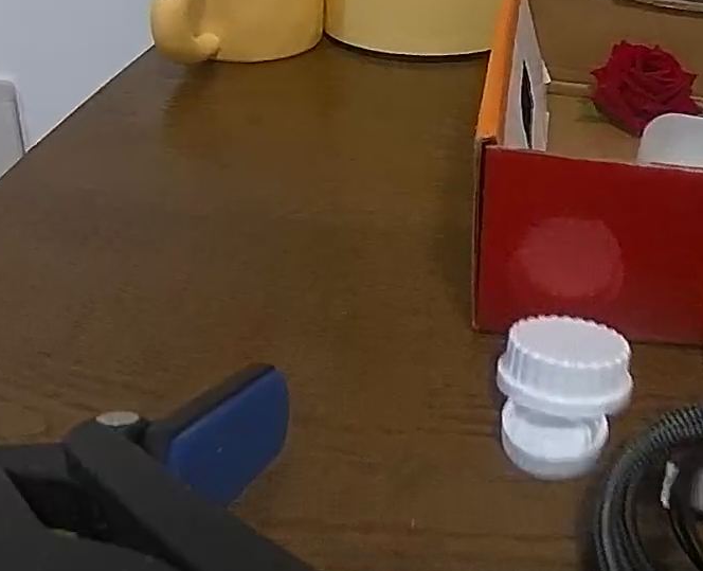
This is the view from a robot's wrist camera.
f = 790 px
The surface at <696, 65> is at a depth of 41 centimetres.
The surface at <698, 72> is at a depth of 41 centimetres.
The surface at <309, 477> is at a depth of 22 centimetres.
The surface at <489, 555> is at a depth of 20 centimetres.
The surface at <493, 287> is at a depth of 26 centimetres.
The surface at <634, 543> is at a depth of 18 centimetres.
